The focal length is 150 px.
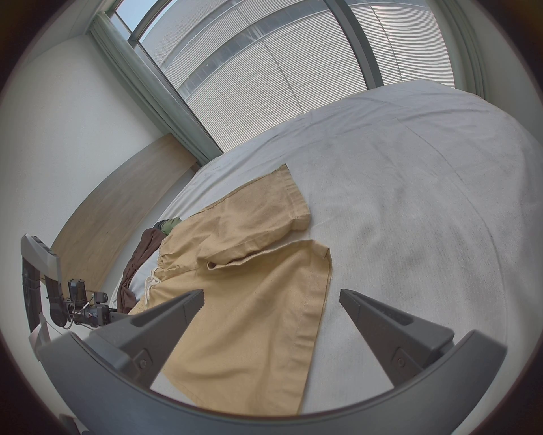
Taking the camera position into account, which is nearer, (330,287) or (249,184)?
(330,287)

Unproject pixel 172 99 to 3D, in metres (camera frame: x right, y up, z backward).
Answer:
(-0.802, 0.966, -0.853)

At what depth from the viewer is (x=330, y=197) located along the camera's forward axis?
223 mm

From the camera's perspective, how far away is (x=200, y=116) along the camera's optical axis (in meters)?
1.08

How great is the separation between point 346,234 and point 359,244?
0.87 inches

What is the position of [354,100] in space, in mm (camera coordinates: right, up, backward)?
(424, 590, -554)

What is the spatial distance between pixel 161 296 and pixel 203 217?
255 mm

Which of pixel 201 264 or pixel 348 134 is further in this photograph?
pixel 348 134

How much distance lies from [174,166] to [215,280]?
1.25m

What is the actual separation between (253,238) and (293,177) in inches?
7.15

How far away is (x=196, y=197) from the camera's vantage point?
650 mm

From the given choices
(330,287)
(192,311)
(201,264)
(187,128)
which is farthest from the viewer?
(187,128)

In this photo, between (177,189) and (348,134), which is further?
(177,189)

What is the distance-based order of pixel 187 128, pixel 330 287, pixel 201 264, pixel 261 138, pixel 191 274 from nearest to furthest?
pixel 330 287 → pixel 201 264 → pixel 191 274 → pixel 261 138 → pixel 187 128

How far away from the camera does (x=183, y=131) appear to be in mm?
1048

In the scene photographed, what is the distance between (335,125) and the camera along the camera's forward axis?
16.60 inches

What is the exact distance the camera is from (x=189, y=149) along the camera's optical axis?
118.6 centimetres

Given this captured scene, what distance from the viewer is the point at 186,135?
1082 millimetres

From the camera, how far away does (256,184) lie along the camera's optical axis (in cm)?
38.9

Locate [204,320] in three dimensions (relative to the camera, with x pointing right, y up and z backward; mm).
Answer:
(-106, -165, -193)

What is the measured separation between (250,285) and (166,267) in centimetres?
29.6

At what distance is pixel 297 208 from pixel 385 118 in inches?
15.54

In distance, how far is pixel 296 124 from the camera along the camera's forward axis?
664 mm
